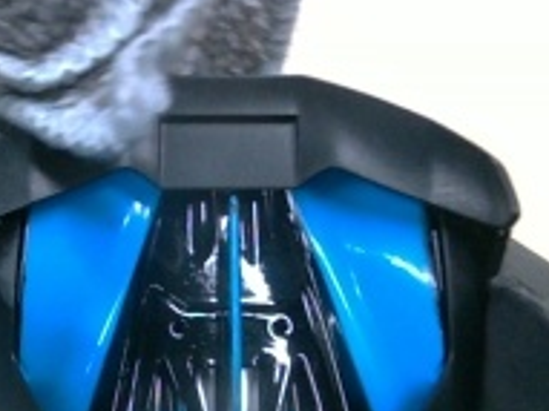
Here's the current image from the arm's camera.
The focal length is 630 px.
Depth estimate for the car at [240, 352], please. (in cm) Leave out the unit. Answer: 7.4
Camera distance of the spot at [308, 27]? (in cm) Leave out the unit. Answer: 22.4
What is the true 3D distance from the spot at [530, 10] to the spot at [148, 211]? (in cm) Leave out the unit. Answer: 20.1
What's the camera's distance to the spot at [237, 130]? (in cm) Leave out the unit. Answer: 7.2
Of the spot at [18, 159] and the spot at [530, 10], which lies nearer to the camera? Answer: spot at [18, 159]
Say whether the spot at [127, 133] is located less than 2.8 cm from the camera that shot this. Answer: No
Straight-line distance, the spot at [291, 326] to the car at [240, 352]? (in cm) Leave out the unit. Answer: 0.7
